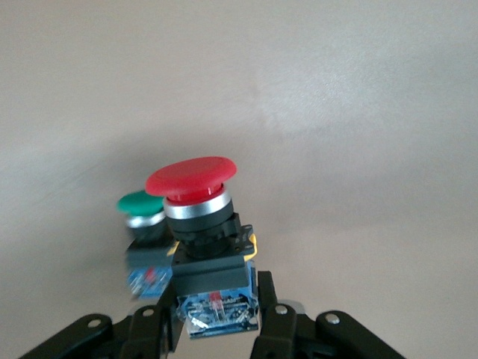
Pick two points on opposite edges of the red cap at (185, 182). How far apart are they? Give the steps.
Physical size ~ 3.8 cm
Edge pixels: (149, 193), (236, 168)
Size in pixels = sqrt((236 - 149)**2 + (193 - 168)**2) = 91 px
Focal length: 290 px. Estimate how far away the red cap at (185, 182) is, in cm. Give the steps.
Distance = focal length * physical size / size in pixels = 290 * 3.8 / 91 = 12.1 cm
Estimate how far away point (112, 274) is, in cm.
24.5
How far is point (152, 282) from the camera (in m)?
0.216
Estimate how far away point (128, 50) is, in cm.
21.3
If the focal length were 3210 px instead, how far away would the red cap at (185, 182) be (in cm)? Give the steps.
Distance = focal length * physical size / size in pixels = 3210 * 3.8 / 91 = 134.0 cm
